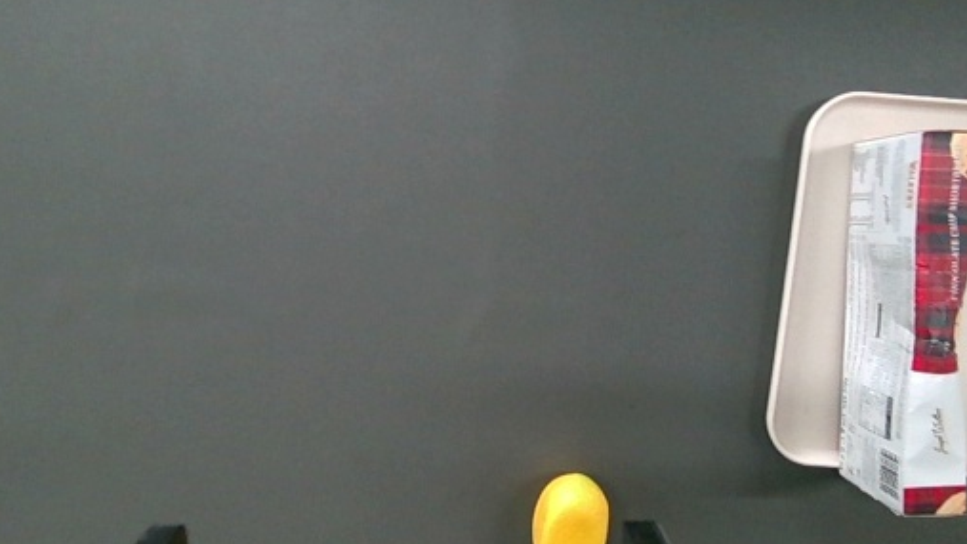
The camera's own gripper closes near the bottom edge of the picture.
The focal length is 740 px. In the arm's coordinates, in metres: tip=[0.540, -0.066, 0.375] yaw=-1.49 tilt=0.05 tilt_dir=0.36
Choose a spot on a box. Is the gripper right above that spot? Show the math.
Box: at (910, 319)
Spot straight below the gripper: (441, 301)
Offset right in the image ≈ 0.293 m
Offset up in the image ≈ -0.005 m
Image right, in the arm's axes = (cos(yaw), sin(yaw)) = (cos(-1.49), sin(-1.49)) = (0.081, -0.997)
Image up, in the arm's axes = (-sin(yaw), cos(yaw)) = (0.997, 0.081)
Move = offset right × image right + offset up × image up = 0.293 × (0.081, -0.997) + (-0.005) × (0.997, 0.081) = (0.019, -0.293) m
New position = tip + move = (0.540, -0.066) + (0.019, -0.293) = (0.559, -0.359) m
Distance to move = √(0.019² + (-0.293)²) = 0.294 m
Lined up (within 0.02 m)? 0.294 ≥ 0.02, so no
